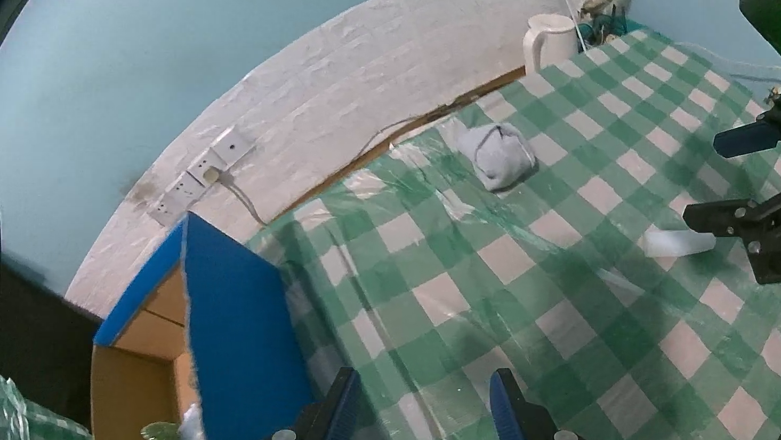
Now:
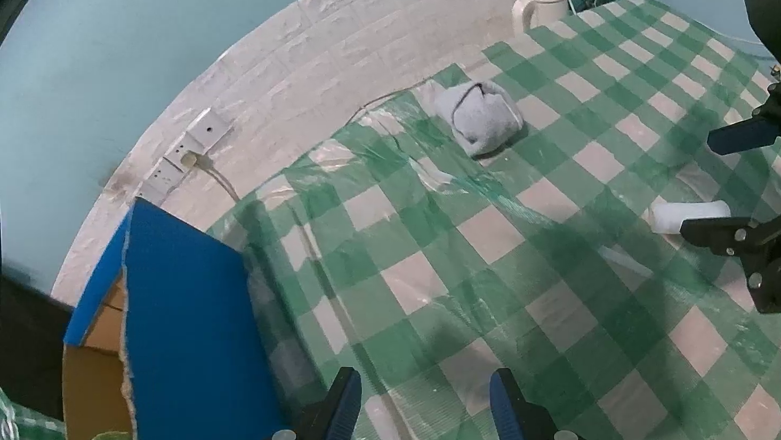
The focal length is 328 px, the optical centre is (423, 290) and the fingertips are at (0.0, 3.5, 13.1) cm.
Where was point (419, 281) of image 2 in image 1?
[445, 298]
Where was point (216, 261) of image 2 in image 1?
[256, 274]
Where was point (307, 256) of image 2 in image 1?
[345, 273]
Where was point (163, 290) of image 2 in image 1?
[217, 297]
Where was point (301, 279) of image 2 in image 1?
[340, 293]
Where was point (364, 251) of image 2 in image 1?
[397, 271]
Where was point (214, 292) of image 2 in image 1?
[258, 302]
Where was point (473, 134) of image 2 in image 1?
[492, 172]
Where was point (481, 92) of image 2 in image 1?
[499, 134]
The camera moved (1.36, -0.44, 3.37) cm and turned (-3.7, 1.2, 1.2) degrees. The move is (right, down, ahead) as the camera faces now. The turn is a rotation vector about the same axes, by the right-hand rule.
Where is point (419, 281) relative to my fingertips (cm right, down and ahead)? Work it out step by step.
In image 1: (445, 298)
Lens distortion: small
Corrected for the turn = (445, 298) rotated by (3.7, -1.2, -1.2) degrees = (438, 276)
Disparity in x = 438 - 419 = 19 px
Pixels from centre = 438 - 423 = 15 px
Depth = (focal length * move right - pixels from centre * move ahead) / disparity = (328 * 1.36 - 15 * 3.37) / 19 = (446.08 - 50.55) / 19 = 395.53 / 19 = 20.8 cm
Right of the camera = (x - centre x) * depth / focal length = (419 - 423) * 20.8 / 328 = -0.3 cm
Down from the camera = (y - centre y) * depth / focal length = (281 - 290) * 20.8 / 328 = -0.6 cm
Offset = (right, down, depth) - fingertips = (-0.3, -0.6, 20.8) - (0.0, 3.5, 13.1) = (-0.3, -4.1, 7.7) cm
Between the fingers? no
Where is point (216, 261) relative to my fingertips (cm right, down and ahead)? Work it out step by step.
In image 1: (256, 274)
Lens distortion: too large to triangulate
Depth ~ 21.1 cm
Right of the camera ~ -15.6 cm
Down from the camera ~ -2.2 cm
Offset = (right, down, depth) - fingertips = (-15.6, -2.2, 21.1) - (0.0, 3.5, 13.1) = (-15.6, -5.7, 8.0) cm
Between the fingers? no
